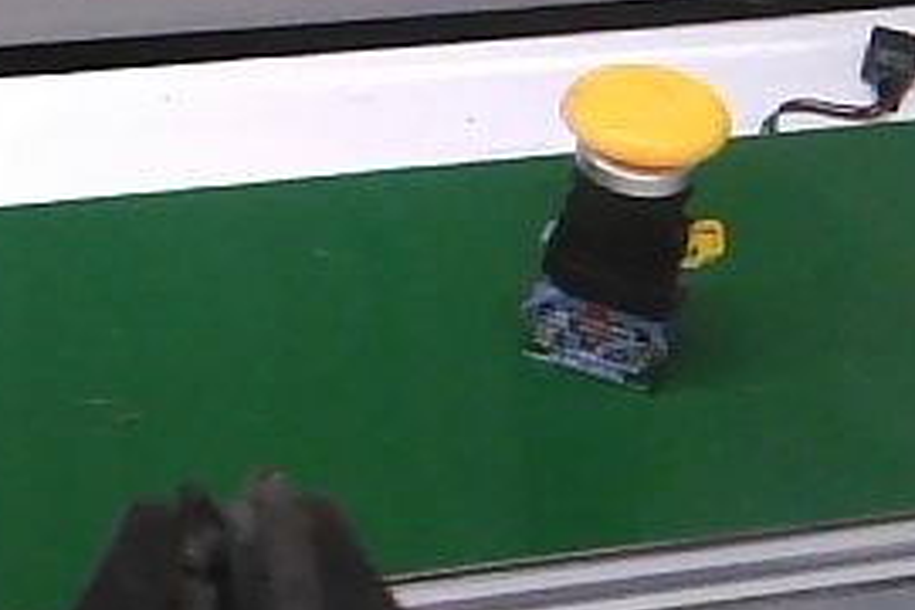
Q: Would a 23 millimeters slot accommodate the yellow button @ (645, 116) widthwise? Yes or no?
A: No.
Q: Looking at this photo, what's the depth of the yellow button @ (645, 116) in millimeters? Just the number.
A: 387
